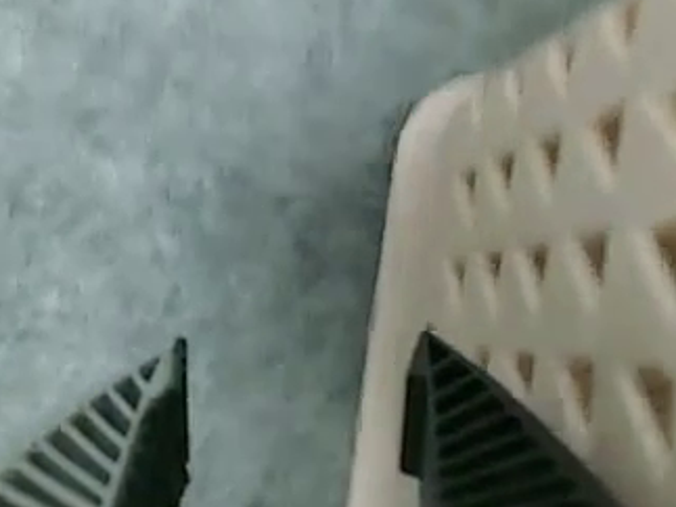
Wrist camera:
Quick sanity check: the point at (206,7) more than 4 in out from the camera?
Yes.
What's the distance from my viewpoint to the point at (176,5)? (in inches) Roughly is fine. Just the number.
8
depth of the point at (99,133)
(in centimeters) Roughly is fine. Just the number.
20
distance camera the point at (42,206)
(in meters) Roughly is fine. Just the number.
0.20
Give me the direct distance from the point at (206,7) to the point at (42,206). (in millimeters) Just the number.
57
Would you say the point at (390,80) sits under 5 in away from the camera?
No.
